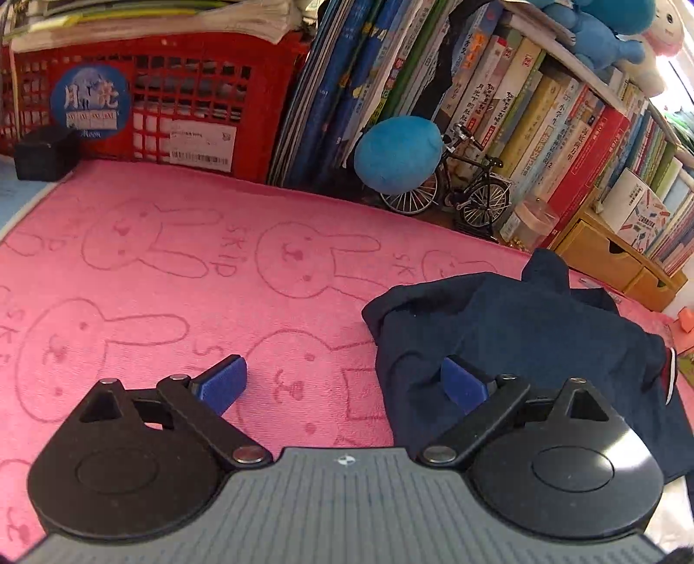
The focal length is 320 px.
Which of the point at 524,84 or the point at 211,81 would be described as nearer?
the point at 211,81

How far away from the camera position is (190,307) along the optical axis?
0.166 metres

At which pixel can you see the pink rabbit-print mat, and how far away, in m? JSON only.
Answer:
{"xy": [173, 269], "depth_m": 0.178}

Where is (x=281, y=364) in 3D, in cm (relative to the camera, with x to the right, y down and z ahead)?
(-3.3, 4.3, 16.3)

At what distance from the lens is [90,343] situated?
127 mm

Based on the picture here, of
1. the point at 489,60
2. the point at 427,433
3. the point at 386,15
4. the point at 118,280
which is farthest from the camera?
the point at 489,60

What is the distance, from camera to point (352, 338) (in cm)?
19.1

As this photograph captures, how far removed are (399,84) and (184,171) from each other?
0.196 meters

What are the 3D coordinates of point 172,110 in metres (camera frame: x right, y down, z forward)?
(-0.139, -0.137, 0.206)

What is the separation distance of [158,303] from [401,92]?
0.803 feet

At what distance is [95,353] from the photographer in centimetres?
12.5

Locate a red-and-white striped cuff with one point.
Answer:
(669,372)

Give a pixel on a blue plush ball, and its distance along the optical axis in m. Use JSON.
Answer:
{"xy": [397, 154], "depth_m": 0.237}

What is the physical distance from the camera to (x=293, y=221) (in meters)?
0.245

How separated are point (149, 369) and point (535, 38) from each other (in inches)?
15.72

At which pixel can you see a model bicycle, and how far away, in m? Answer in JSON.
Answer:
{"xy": [469, 191], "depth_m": 0.323}

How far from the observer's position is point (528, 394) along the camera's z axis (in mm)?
83

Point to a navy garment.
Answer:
[520,339]

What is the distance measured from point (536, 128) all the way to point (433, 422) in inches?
13.30

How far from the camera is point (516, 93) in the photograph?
0.259 metres

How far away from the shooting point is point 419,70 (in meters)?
0.226

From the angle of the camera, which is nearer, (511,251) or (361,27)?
(361,27)
